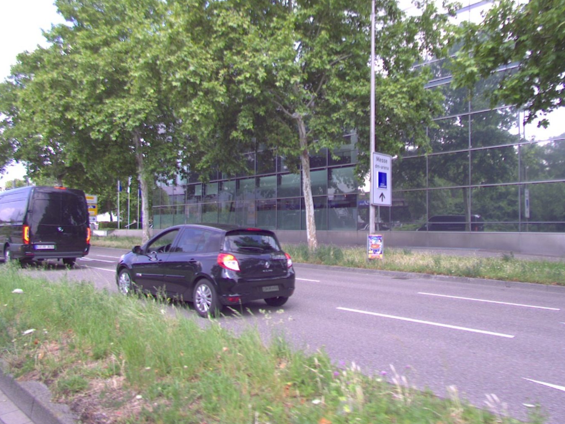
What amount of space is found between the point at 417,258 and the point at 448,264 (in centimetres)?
277

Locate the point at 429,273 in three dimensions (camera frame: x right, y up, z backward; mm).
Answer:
(4586, -1884, -12855)

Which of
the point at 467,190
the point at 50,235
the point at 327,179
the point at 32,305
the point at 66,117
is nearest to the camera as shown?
the point at 32,305

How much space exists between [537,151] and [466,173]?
747 cm

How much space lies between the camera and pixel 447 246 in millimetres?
23212

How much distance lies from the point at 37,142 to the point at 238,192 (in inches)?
813

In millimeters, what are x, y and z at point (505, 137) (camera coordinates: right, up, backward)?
(14178, 4603, -25786)

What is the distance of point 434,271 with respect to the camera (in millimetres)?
13248

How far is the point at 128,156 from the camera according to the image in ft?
108

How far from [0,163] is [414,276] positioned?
126 ft

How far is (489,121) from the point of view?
26470mm

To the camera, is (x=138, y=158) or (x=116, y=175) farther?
(x=116, y=175)

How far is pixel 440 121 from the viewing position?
18.2 metres

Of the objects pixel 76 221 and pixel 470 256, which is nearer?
pixel 76 221

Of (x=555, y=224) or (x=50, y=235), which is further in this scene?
(x=555, y=224)

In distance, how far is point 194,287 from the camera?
660cm

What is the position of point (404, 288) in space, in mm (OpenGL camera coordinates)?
(3270, -1990, -11037)

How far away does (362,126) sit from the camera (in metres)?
16.3

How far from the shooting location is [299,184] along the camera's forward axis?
129ft

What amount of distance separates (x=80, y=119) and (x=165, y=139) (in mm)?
5198

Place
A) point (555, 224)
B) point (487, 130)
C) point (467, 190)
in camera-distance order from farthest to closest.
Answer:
point (487, 130) → point (467, 190) → point (555, 224)

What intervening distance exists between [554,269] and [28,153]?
4172 centimetres

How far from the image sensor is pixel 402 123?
1590 cm
